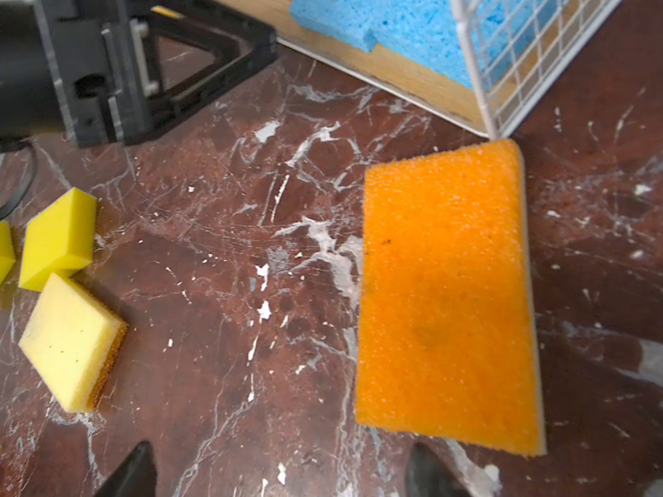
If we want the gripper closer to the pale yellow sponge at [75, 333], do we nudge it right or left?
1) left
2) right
1
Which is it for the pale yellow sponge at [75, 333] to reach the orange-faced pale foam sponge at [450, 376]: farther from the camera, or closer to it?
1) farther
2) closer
2
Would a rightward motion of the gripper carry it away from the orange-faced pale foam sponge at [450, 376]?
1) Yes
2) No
2
